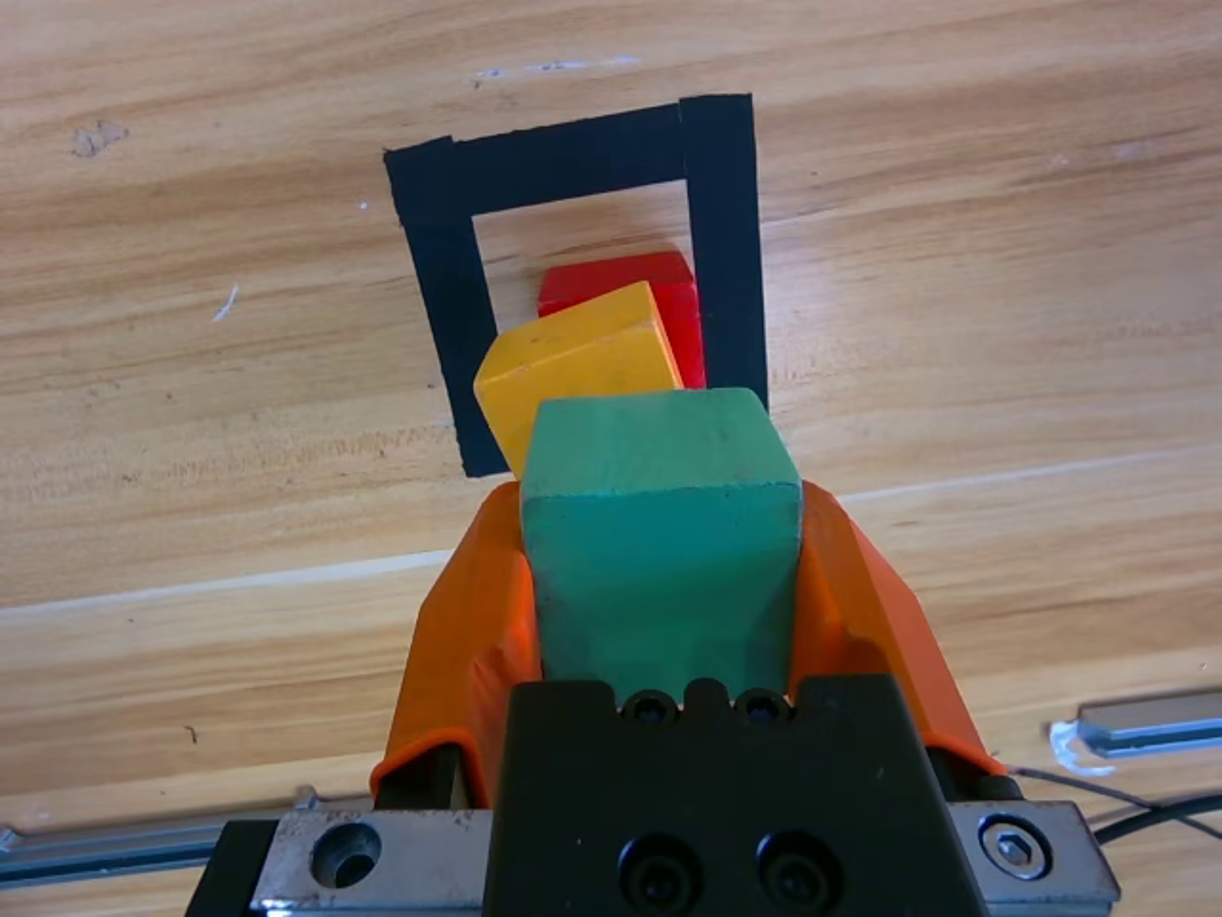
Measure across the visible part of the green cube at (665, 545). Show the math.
Actual size ≈ 4.3 cm
Edges: (526, 551), (801, 540)
Size in pixels = √((801 − 526)² + (551 − 540)²) = 275 px
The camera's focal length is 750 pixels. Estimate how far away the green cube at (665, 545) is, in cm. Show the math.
Depth = focal length × actual size / size in pixels = 750 × 4.3 / 275 = 11.7 cm
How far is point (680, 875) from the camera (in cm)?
6.4
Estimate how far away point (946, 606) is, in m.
0.282
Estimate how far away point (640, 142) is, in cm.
20.8
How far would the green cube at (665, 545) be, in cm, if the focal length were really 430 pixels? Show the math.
Depth = focal length × actual size / size in pixels = 430 × 4.3 / 275 = 6.7 cm
